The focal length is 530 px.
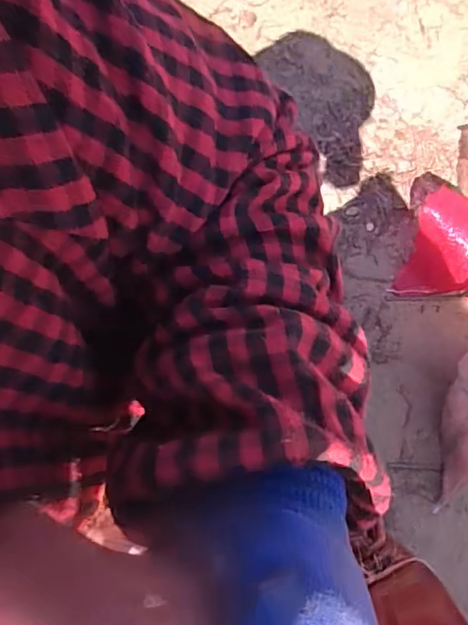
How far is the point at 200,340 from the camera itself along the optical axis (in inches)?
7.90

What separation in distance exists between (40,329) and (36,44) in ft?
0.267

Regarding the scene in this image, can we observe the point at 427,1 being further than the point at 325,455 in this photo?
Yes

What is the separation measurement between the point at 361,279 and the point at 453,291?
229 millimetres

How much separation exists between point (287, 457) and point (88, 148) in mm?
116

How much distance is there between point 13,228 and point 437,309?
1199 mm

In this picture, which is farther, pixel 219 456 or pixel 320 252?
pixel 320 252

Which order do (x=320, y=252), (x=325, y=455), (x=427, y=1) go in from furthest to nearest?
(x=427, y=1) > (x=320, y=252) > (x=325, y=455)

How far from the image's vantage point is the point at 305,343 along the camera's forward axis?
0.195 metres

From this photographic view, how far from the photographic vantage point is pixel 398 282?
1272 mm

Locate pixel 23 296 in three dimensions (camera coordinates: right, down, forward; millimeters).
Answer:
(-60, -3, 180)

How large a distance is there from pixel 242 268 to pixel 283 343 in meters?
0.041

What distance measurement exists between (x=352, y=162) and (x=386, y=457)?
757 mm

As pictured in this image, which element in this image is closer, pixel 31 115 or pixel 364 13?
pixel 31 115

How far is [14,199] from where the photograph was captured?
17.1cm

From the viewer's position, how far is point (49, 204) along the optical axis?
0.577 ft

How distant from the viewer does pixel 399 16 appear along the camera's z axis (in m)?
1.532

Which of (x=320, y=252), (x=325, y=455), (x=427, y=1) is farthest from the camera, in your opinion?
(x=427, y=1)

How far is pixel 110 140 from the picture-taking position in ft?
0.630

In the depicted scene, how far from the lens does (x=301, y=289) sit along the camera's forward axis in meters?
0.215

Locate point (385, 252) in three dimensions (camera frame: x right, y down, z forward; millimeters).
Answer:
(390, -146, 1308)

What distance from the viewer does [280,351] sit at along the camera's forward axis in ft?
0.613

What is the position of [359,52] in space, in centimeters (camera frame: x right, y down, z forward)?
(36.9, -71.3, 152.1)
